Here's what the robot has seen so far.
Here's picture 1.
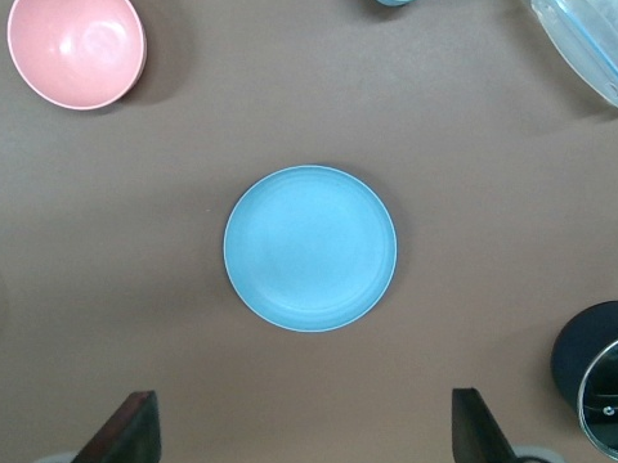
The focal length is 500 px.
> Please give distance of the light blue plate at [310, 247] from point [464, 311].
Close to 0.205 meters.
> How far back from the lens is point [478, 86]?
Its depth is about 0.540 meters.
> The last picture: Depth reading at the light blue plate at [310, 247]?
Close to 0.591 meters.
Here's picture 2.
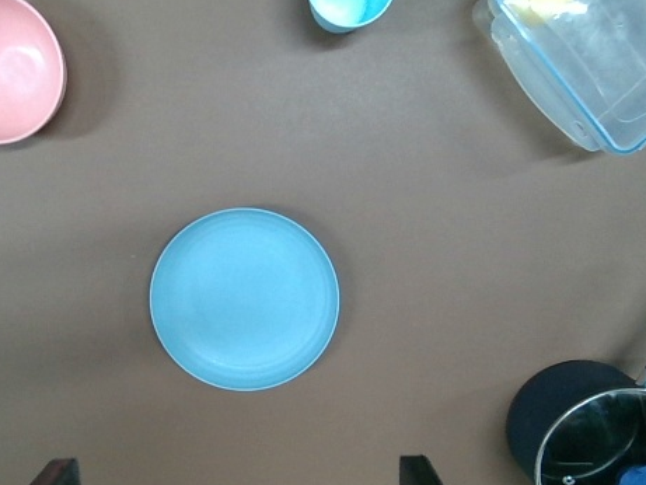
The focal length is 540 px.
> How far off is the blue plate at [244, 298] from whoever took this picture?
Somewhere near 0.577 meters.
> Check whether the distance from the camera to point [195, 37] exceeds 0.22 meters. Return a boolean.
true
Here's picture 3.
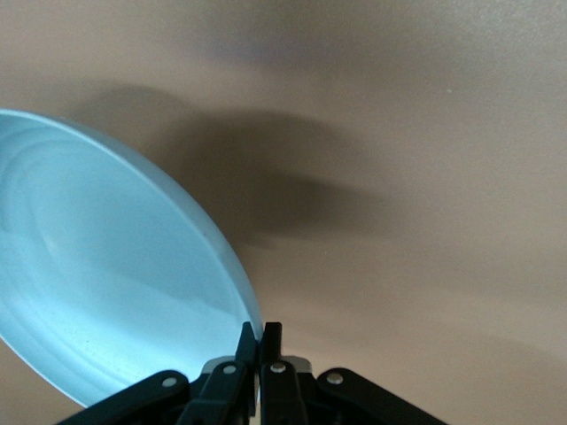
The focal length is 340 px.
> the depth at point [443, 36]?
It's about 0.154 meters away.
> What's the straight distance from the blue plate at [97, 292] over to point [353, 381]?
About 0.163 meters.
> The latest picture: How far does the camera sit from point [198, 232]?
0.132 meters or so.
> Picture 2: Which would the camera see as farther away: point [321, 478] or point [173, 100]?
point [321, 478]
